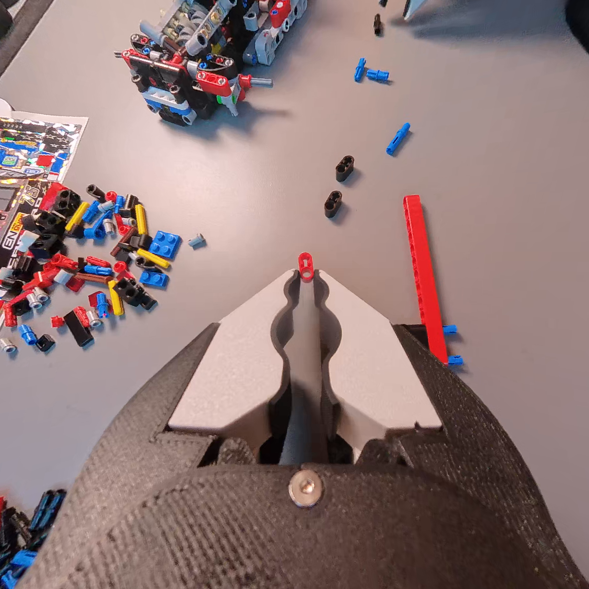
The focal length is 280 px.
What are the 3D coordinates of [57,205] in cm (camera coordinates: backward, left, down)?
(-20.0, 16.2, -6.1)

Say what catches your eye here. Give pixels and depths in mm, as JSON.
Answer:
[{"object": "long red beam", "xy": [424, 276], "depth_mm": 150}, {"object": "small red two-hole connector", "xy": [305, 266], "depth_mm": 150}, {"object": "sticker sheet", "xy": [13, 168], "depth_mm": 224}]

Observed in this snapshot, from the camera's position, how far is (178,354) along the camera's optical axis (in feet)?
0.278

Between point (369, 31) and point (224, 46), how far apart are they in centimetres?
11.4

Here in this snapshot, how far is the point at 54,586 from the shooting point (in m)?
0.042

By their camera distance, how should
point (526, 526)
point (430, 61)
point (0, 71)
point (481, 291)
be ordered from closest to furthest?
1. point (526, 526)
2. point (481, 291)
3. point (430, 61)
4. point (0, 71)

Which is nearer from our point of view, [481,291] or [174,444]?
[174,444]

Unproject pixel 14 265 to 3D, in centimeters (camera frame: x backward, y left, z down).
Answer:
(-19.9, 18.9, -1.9)

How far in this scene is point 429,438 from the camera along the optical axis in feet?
0.198

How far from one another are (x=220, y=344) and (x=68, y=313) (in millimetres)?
149

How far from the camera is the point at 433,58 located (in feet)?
0.666

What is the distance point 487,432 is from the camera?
6.1cm

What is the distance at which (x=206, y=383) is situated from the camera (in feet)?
0.247

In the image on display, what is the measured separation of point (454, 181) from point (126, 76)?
27.4cm

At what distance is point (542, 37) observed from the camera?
0.194m

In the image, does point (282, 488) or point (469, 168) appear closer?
point (282, 488)

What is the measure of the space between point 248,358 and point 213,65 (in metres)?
0.209

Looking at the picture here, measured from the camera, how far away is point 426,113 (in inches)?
7.47
